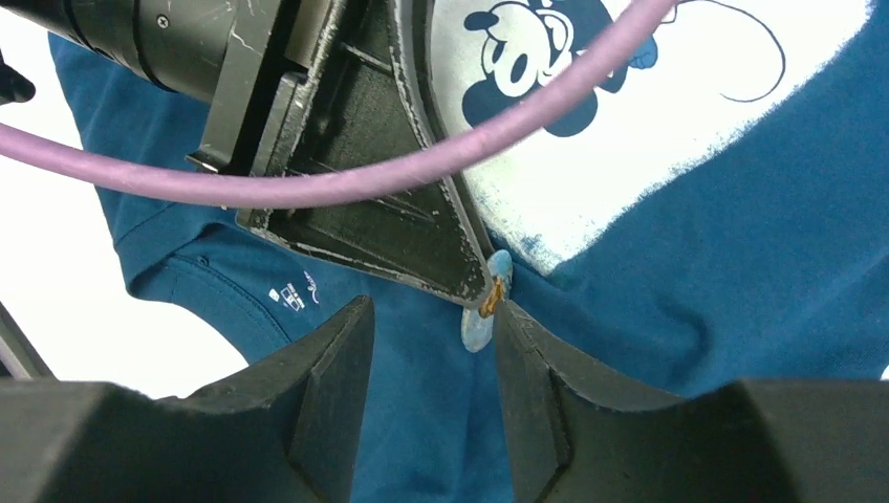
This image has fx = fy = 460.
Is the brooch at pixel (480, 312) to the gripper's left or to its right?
Confirmed: right.
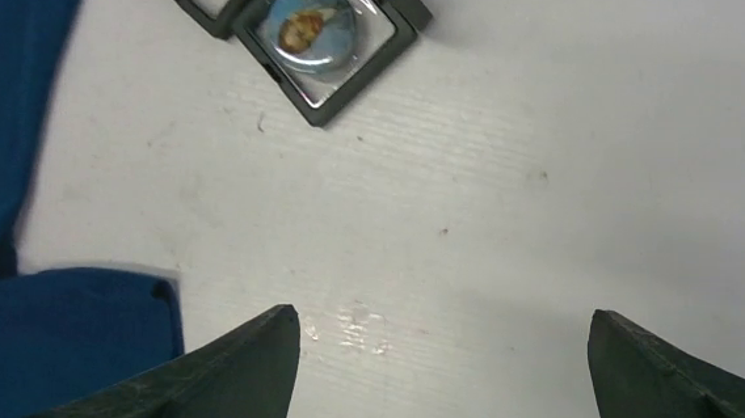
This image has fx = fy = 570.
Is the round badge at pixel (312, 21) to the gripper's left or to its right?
Confirmed: left.
